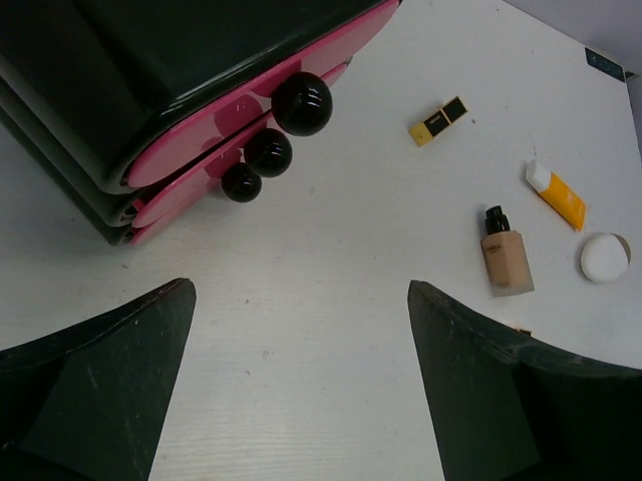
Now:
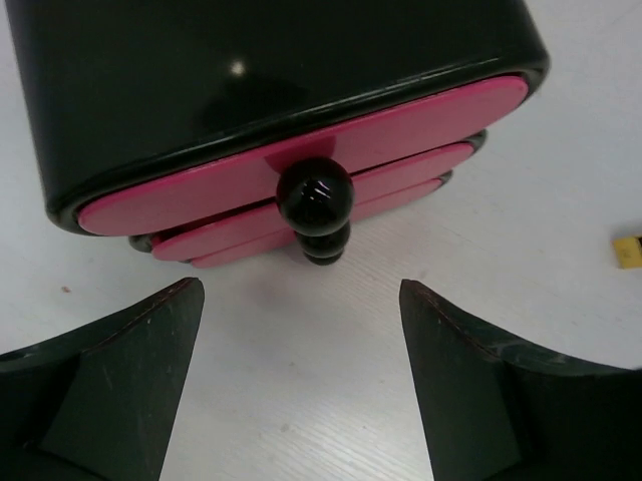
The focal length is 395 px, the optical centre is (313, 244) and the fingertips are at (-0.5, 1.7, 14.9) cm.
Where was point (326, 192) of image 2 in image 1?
[317, 96]
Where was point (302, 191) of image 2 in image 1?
[300, 99]
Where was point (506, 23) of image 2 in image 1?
out of view
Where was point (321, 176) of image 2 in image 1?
[311, 84]
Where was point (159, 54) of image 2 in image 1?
out of view
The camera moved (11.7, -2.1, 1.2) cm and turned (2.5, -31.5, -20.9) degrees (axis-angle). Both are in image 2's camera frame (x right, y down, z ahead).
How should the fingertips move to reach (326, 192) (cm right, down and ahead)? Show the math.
Match in image 1: (317, 96)
Lens distortion: small
With the camera's turn undone = (317, 96) rotated by (-2.5, 31.5, 20.9) degrees = (620, 144)
Shift in x = 620 - 326 = 294 px
Pixels from centre = 620 - 313 = 307 px
Depth = (focal length * move right - pixels from centre * move ahead) / shift = (395 * 11.7 - 307 * 1.2) / 294 = (4621.5 - 368.4) / 294 = 4253.1 / 294 = 14.5 cm
Right of the camera = (x - centre x) * depth / focal length = (326 - 313) * 14.5 / 395 = 0.5 cm
Down from the camera = (y - centre y) * depth / focal length = (192 - 244) * 14.5 / 395 = -1.9 cm
Offset = (right, down, depth) - fingertips = (0.5, -1.9, 14.5) - (-0.5, 1.7, 14.9) = (1.0, -3.6, -0.4) cm
Is that point where the fingertips would close? no
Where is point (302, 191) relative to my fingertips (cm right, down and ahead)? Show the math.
Match in image 1: (300, 99)
Lens distortion: small
With the camera's turn undone = (300, 99) rotated by (-2.5, 31.5, 20.9) degrees = (594, 143)
Shift in x = 594 - 302 = 292 px
Pixels from centre = 594 - 313 = 281 px
Depth = (focal length * move right - pixels from centre * move ahead) / shift = (395 * 11.7 - 281 * 1.2) / 292 = (4621.5 - 337.2) / 292 = 4284.3 / 292 = 14.7 cm
Right of the camera = (x - centre x) * depth / focal length = (302 - 313) * 14.7 / 395 = -0.4 cm
Down from the camera = (y - centre y) * depth / focal length = (191 - 244) * 14.7 / 395 = -2.0 cm
Offset = (right, down, depth) - fingertips = (-0.4, -2.0, 14.7) - (-0.5, 1.7, 14.9) = (0.1, -3.7, -0.2) cm
Is that point where the fingertips would close? no
